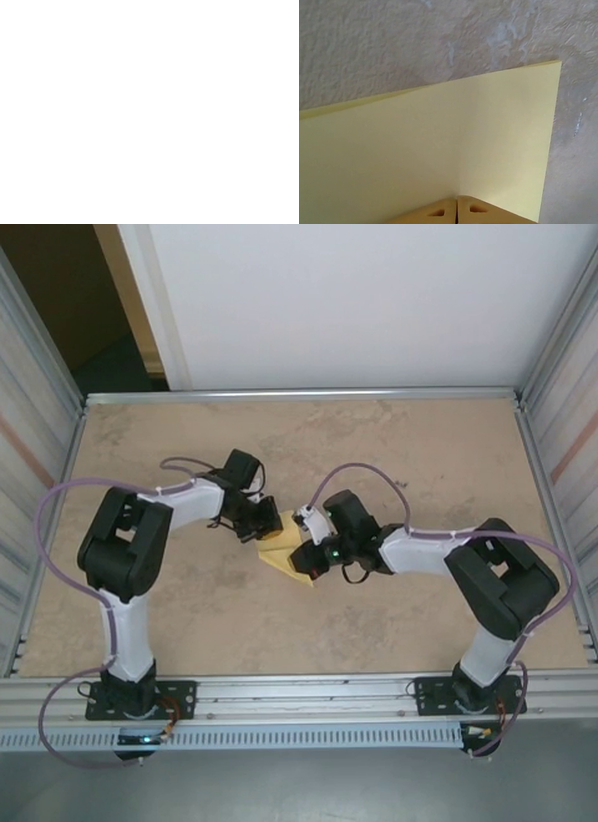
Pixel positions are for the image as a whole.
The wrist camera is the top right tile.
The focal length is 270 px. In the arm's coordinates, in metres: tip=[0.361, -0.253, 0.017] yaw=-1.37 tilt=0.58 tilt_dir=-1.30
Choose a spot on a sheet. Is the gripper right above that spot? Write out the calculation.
Sheet: at (409, 147)
Where the gripper would land: (455, 208)
Offset right in the image ≈ -0.016 m
Offset up in the image ≈ 0.030 m
Image right, in the arm's axes = (cos(yaw), sin(yaw)) = (cos(-1.37), sin(-1.37)) = (0.199, -0.980)
Image up, in the arm's axes = (-sin(yaw), cos(yaw)) = (0.980, 0.199)
Move = offset right × image right + offset up × image up = -0.016 × (0.199, -0.980) + 0.030 × (0.980, 0.199) = (0.026, 0.022) m
New position = tip + move = (0.361, -0.253) + (0.026, 0.022) = (0.387, -0.231) m
Length of the move = √(0.026² + 0.022²) = 0.034 m
Lined up (within 0.02 m)? 0.034 ≥ 0.02, so no
